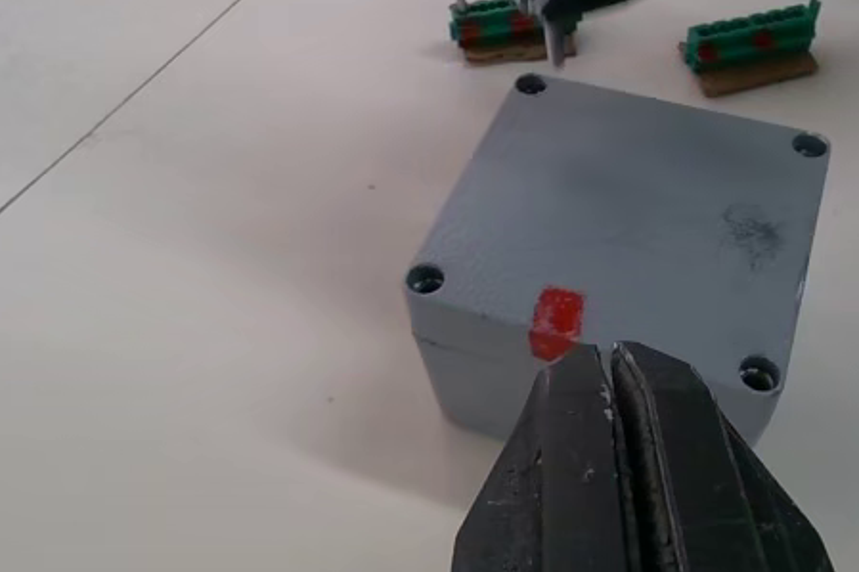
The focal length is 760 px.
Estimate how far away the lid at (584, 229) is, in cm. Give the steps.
Physical span ≈ 7.7 cm
Edge pixels: (447, 202), (804, 274)
Span in pixels = √((804 - 447)² + (274 - 202)²) = 364 px
Depth = focal length · physical span / span in pixels = 760 · 7.7 / 364 = 16.1 cm
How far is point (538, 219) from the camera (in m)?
0.16
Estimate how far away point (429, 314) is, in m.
0.16
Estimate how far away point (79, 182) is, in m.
0.26
